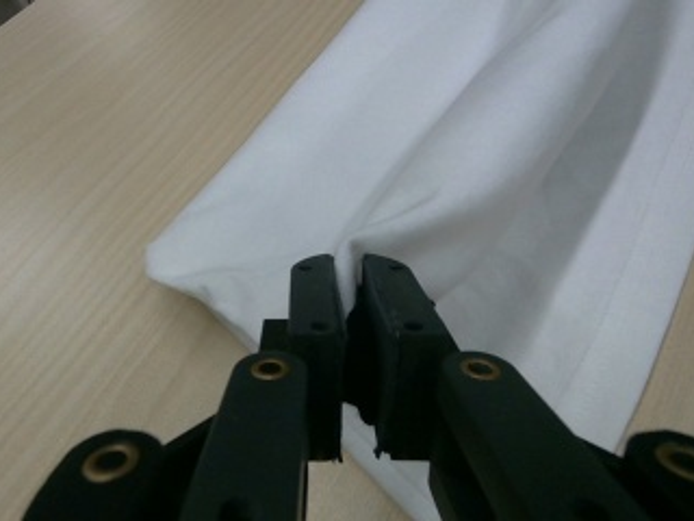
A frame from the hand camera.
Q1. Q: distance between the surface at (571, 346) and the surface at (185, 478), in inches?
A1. I'd say 5.7 in.

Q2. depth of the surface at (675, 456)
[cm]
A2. Around 6.1 cm.

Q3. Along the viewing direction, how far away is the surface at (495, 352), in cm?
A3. It's 16.7 cm away.

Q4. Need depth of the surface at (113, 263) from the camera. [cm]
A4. About 21.3 cm from the camera.

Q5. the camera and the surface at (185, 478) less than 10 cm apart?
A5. Yes

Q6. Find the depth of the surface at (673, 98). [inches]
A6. It's roughly 8.7 in from the lens.

